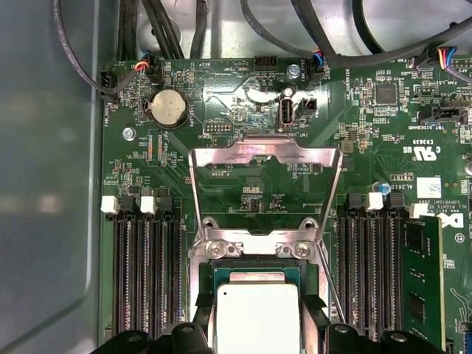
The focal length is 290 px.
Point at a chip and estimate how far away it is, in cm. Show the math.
Location: (386, 91)
Edges: (375, 94), (396, 94)
Size in pixels = 396 − 375 = 21 px
Actual size ≈ 1.1 cm
Depth = focal length × actual size ÷ size in pixels = 290 × 1.1 ÷ 21 = 15.2 cm
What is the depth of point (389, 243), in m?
0.156
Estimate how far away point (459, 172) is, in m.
0.160
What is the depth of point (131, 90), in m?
0.170
